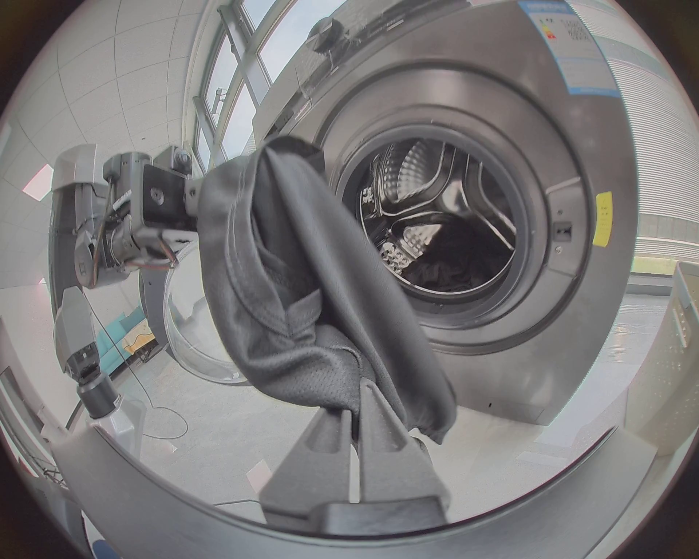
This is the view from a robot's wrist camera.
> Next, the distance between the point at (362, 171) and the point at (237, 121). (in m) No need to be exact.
2.30 m
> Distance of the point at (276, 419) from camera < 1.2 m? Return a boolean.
true
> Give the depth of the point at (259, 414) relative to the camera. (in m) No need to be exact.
0.61 m
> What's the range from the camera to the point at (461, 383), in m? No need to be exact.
0.35 m
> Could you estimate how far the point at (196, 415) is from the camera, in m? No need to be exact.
0.66 m
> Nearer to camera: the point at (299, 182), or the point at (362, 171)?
the point at (299, 182)
